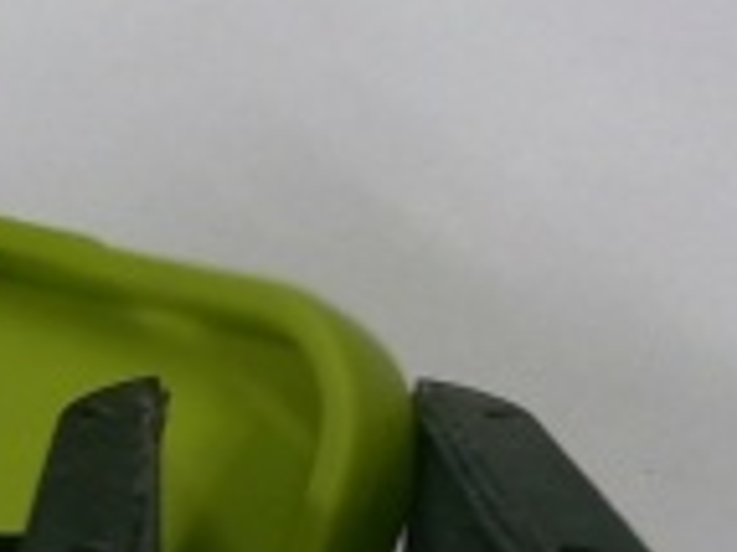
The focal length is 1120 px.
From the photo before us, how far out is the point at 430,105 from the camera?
305mm

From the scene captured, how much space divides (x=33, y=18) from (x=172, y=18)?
5.8 centimetres

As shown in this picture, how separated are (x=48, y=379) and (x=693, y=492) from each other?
124mm

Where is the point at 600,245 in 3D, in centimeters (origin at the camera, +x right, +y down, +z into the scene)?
(5.0, -0.6, 26.1)

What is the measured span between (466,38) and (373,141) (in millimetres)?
42

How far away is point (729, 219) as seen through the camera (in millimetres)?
257

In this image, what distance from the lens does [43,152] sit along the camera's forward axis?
0.335m

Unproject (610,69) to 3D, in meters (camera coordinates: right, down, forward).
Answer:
(0.058, -0.050, 0.298)

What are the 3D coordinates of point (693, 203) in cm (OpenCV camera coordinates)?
(7.0, -1.5, 26.2)

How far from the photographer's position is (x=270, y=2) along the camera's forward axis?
0.354m

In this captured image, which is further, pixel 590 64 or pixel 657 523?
pixel 590 64

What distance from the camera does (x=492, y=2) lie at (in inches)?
12.87

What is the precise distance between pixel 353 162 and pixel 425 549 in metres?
0.211

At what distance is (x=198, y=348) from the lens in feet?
0.454

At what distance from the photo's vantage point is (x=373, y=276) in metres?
0.271

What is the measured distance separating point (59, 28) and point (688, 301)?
0.233 m

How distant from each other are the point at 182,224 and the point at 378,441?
212mm

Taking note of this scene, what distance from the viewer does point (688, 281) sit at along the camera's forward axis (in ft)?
0.815

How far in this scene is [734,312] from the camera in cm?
24.1
